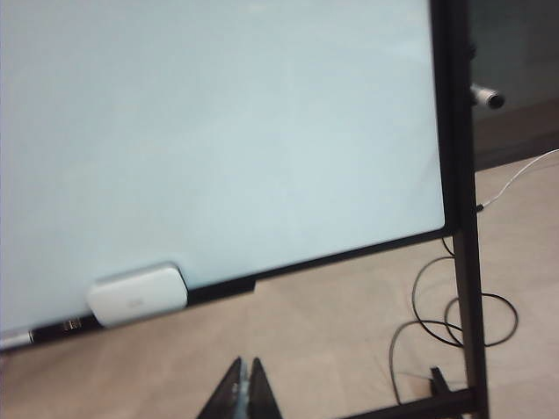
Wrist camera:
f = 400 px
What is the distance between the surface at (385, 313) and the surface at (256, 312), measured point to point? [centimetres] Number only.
50.8
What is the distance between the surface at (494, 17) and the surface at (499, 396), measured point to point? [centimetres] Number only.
159.2
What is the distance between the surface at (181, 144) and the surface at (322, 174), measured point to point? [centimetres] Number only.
17.8
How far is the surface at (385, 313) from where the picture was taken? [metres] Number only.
1.394
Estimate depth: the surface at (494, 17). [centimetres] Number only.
177.8
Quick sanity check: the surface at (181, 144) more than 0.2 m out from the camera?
Yes.
